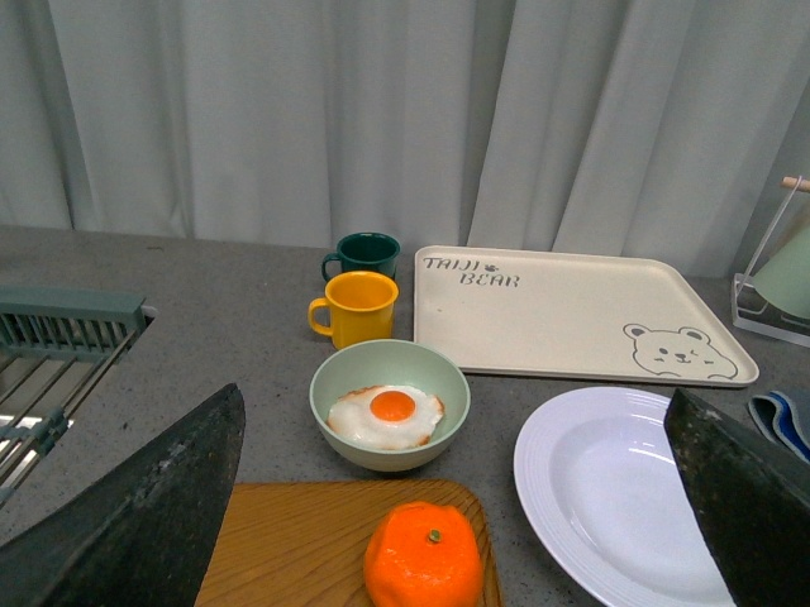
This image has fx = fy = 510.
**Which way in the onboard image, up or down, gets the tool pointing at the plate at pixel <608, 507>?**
Head down to aim at the plate at pixel <608, 507>.

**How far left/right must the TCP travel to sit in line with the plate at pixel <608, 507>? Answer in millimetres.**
That's 152mm right.

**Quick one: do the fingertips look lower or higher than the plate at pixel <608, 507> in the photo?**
In the photo, the fingertips appear higher than the plate at pixel <608, 507>.

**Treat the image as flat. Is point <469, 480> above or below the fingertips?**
In the image, point <469, 480> is below the fingertips.

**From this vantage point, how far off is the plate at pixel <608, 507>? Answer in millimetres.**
399mm.

